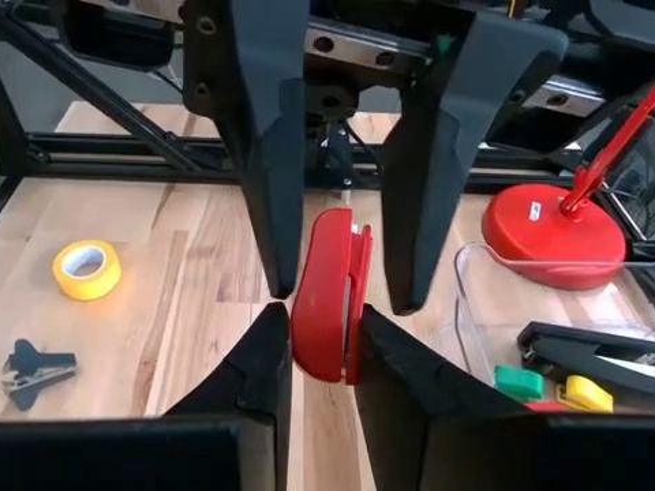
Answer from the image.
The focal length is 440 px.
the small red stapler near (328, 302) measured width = 15 mm
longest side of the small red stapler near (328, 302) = 40 mm
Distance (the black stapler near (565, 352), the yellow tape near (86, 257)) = 466 mm
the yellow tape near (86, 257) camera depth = 462 mm
